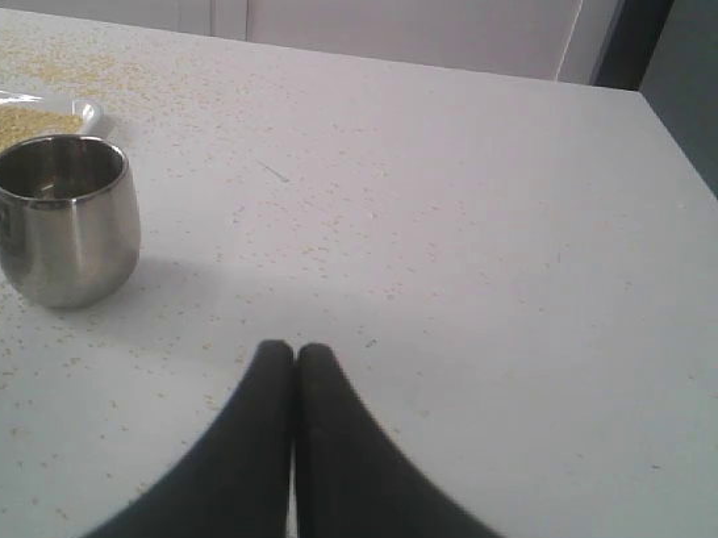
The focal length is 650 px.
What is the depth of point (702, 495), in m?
0.30
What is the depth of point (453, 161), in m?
0.54
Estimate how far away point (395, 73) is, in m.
0.68
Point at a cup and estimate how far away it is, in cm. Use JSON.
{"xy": [65, 215], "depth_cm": 32.7}
